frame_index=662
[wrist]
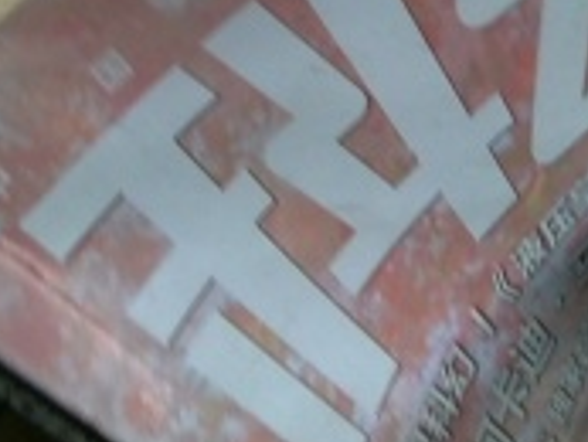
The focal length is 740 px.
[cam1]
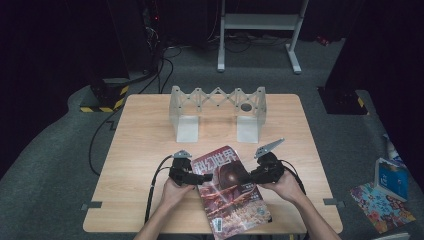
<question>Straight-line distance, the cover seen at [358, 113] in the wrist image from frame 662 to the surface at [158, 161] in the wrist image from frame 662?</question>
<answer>2.1 cm</answer>
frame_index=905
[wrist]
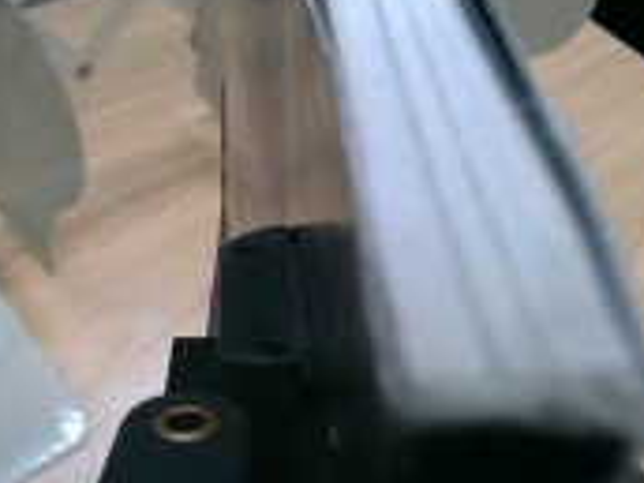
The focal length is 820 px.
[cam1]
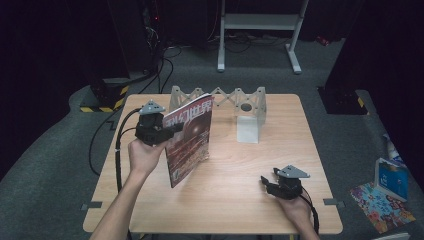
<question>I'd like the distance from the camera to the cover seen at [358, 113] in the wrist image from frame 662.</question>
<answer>7.1 cm</answer>
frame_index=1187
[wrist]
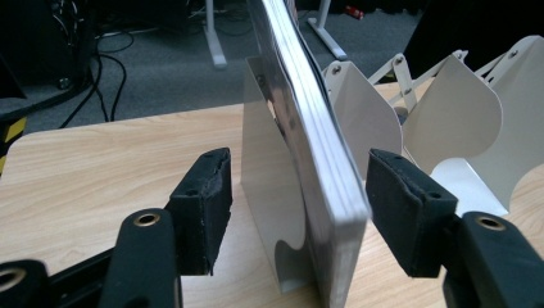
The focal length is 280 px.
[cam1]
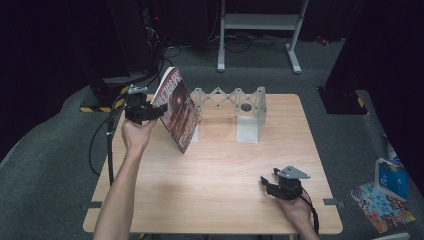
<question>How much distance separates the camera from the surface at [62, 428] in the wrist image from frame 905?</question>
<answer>32.7 cm</answer>
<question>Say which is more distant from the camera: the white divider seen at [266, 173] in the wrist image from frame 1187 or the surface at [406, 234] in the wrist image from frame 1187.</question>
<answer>the white divider seen at [266, 173] in the wrist image from frame 1187</answer>
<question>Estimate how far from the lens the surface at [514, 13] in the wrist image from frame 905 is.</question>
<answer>38.8 cm</answer>
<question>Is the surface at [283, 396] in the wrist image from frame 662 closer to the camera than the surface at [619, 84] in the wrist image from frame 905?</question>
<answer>yep</answer>
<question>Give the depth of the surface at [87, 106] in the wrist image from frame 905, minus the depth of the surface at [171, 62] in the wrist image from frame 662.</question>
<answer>38.4 cm</answer>
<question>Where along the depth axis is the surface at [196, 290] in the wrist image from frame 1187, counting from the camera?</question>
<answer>26.4 cm</answer>
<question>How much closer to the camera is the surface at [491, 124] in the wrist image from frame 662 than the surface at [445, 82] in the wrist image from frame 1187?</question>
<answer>23.0 cm</answer>
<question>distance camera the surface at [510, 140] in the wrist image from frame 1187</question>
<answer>34.9 cm</answer>
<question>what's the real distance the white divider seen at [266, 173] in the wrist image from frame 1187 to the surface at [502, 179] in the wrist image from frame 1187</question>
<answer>33.7 cm</answer>
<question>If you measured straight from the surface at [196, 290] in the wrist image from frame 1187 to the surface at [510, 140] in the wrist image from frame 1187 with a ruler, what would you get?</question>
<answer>41.0 cm</answer>
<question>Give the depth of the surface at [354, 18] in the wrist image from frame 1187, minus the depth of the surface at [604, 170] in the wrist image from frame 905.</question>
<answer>161.4 cm</answer>
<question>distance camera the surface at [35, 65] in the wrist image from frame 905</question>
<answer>26.0 cm</answer>
